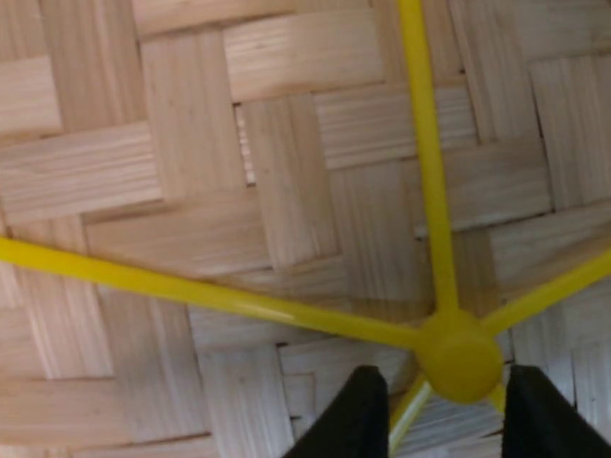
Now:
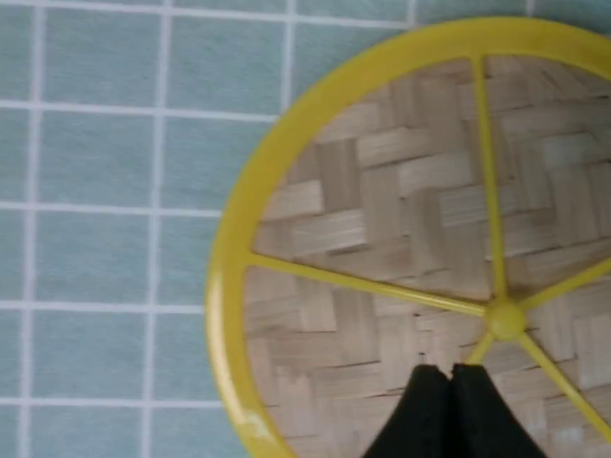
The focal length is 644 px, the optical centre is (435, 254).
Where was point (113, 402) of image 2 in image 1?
out of view
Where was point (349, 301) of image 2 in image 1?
[136, 318]
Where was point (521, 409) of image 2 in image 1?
out of view
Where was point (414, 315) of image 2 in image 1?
[277, 345]
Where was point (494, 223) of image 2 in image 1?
[432, 163]
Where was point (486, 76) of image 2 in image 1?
out of view
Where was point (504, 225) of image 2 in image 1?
[450, 166]
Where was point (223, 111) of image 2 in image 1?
out of view
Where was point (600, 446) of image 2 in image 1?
out of view
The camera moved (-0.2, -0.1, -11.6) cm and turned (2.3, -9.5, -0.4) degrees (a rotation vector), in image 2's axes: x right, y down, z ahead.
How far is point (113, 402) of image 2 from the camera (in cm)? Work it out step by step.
Same point in image 1: out of view, so can't triangulate
Depth by eye ≈ 25.1 cm
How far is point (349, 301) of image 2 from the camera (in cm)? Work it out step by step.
Same point in image 1: (136, 318)
Lens distortion: small
With the camera's turn undone = (136, 318) rotated by (-2.3, 9.5, 0.4) degrees = (256, 338)
Disparity in x = 256 - 349 = -93 px
Pixels from centre = 256 - 435 = -179 px
Depth = (focal length * move right - pixels from centre * move ahead) / disparity = (644 * (-0.2) - (-179) * (-11.6)) / (-93) = (-128.8 - 2076.4) / (-93) = -2205.2 / (-93) = 23.7 cm
